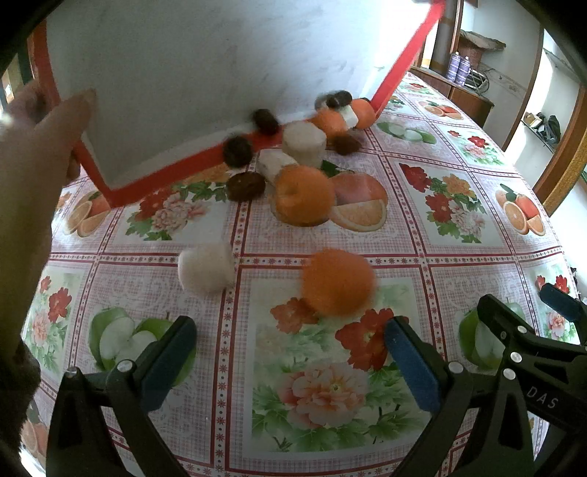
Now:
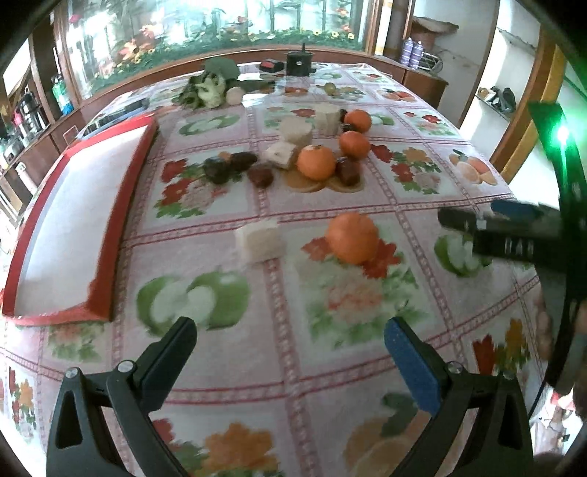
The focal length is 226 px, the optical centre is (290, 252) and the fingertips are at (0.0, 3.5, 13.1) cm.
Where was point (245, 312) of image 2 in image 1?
[184, 377]
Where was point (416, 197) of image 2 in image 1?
[451, 246]
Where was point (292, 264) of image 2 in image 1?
[254, 330]
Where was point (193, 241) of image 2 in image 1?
[151, 273]
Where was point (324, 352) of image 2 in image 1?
[264, 450]
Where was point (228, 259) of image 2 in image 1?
[181, 306]
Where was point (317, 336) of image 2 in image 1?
[261, 430]
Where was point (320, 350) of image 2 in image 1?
[259, 447]
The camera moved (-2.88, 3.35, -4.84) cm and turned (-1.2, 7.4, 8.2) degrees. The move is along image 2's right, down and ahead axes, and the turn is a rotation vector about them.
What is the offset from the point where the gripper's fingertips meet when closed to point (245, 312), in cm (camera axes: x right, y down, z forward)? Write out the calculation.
In image 1: (184, 377)
Lens distortion: too large to triangulate
Estimated depth ≈ 13.8 cm
Right of the camera = (x - centre x) * depth / focal length = (245 - 290) * 13.8 / 226 = -2.7 cm
Down from the camera = (y - centre y) * depth / focal length = (312 - 252) * 13.8 / 226 = 3.7 cm
Offset = (right, down, depth) - fingertips = (-2.7, 3.7, 13.8) - (0.0, 3.5, 13.1) = (-2.7, 0.2, 0.7) cm
If I closed now, would that point be between the fingertips? maybe
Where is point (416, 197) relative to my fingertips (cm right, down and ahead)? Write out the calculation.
In image 1: (451, 246)
Lens distortion: too large to triangulate
Estimated depth ≈ 20.0 cm
Right of the camera ≈ 12.9 cm
Down from the camera ≈ -5.6 cm
Offset = (right, down, depth) - fingertips = (12.9, -5.6, 20.0) - (0.0, 3.5, 13.1) = (12.9, -9.1, 6.9) cm
If I closed now, would that point be between the fingertips? no
